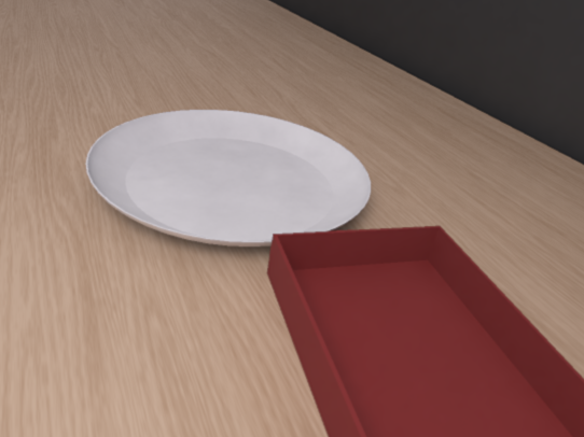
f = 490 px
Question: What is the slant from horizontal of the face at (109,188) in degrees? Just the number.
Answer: 32

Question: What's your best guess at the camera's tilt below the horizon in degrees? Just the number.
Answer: 32

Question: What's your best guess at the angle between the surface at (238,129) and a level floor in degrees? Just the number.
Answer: 29

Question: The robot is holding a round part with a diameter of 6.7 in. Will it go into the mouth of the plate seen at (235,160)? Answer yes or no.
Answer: yes

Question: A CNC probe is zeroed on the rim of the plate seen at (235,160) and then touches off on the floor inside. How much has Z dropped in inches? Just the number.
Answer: 0.8

